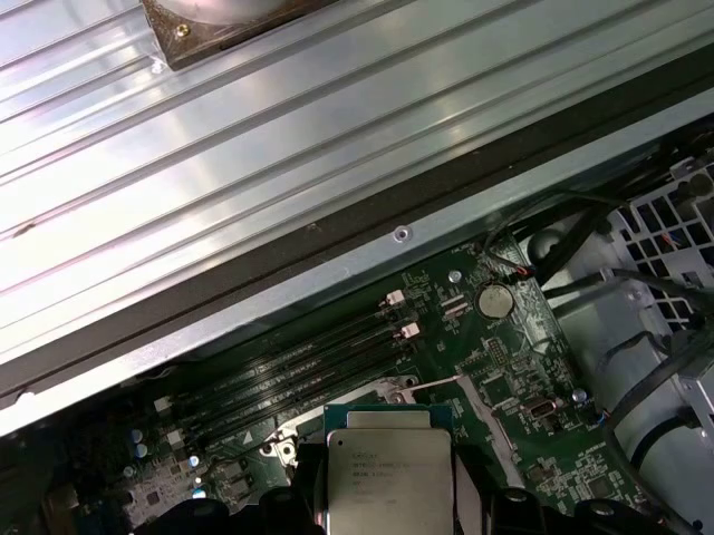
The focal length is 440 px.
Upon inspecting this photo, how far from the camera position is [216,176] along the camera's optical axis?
291 millimetres

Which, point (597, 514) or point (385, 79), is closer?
point (597, 514)

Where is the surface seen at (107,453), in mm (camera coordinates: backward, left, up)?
(-266, 150, -109)

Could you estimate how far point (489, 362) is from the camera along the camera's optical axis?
0.264 metres

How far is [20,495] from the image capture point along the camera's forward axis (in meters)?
0.201

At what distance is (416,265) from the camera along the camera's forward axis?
272mm

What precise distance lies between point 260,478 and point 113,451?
3.61 inches

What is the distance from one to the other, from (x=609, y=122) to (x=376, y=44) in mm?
210

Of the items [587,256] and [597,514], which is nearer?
[597,514]

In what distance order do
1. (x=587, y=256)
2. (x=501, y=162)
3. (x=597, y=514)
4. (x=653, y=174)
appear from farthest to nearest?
1. (x=587, y=256)
2. (x=653, y=174)
3. (x=501, y=162)
4. (x=597, y=514)

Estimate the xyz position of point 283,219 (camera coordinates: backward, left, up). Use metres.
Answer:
(-0.286, 0.046, 0.036)

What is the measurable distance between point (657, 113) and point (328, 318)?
192 millimetres

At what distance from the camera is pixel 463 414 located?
26.1 centimetres

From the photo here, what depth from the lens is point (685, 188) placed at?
0.694 ft

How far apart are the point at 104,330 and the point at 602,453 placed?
267mm

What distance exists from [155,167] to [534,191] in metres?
0.255

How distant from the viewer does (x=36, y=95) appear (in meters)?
0.302

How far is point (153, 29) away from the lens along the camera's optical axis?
30.2 cm

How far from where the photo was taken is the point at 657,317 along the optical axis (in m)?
0.272

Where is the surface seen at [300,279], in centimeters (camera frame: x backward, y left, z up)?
(-12.4, 1.5, -0.1)

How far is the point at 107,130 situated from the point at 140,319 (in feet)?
0.759

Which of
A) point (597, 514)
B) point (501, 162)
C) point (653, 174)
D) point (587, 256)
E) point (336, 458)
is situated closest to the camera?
point (597, 514)

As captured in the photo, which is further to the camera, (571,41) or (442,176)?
(571,41)
